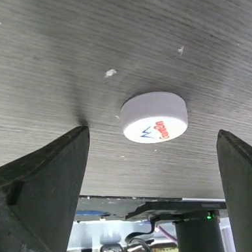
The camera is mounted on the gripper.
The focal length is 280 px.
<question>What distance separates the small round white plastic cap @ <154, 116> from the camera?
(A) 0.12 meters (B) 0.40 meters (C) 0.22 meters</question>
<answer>A</answer>
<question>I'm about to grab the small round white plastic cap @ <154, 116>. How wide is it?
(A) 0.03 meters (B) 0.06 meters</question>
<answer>A</answer>
